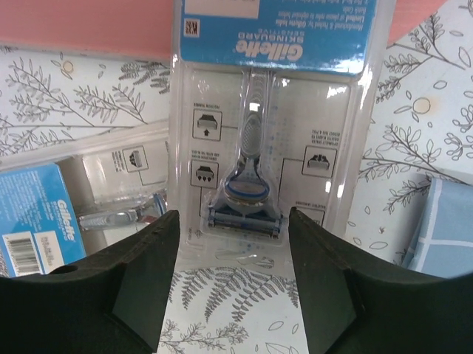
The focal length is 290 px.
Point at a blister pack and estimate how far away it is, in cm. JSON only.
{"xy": [275, 77], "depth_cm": 14.0}
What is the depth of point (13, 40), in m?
0.169
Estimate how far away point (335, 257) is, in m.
0.086
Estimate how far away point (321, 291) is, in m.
0.093
